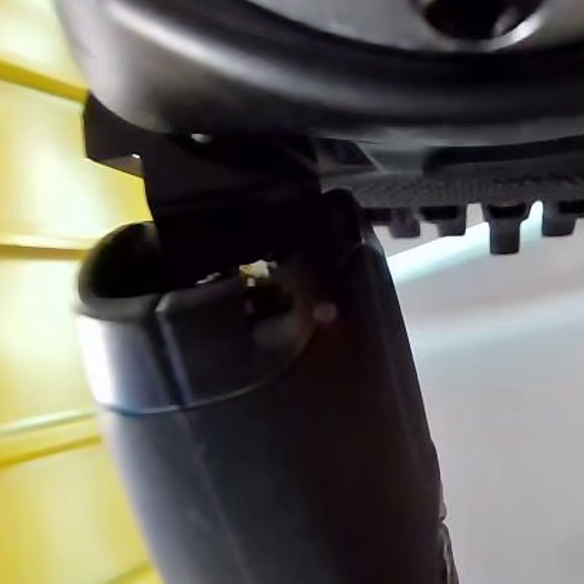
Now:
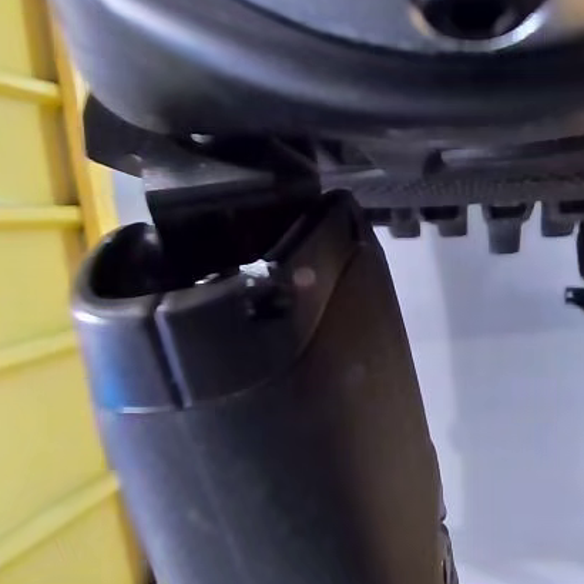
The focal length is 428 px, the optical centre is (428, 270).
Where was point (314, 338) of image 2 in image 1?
on the gripper
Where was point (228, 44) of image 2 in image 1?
moved
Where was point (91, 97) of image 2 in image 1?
on the gripper
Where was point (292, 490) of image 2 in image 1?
on the gripper
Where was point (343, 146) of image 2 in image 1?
on the gripper
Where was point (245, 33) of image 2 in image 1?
moved
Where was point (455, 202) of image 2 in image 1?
on the gripper
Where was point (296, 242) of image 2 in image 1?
on the gripper
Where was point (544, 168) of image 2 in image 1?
on the gripper
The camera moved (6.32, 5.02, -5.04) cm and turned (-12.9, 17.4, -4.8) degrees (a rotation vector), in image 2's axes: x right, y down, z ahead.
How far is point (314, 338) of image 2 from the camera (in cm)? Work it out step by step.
Same point in image 1: it moves with the camera, so can't triangulate
Depth by eye ≈ 5.9 cm
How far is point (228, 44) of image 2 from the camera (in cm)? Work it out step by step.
Same point in image 1: it moved, so can't triangulate
Depth by eye ≈ 4.8 cm
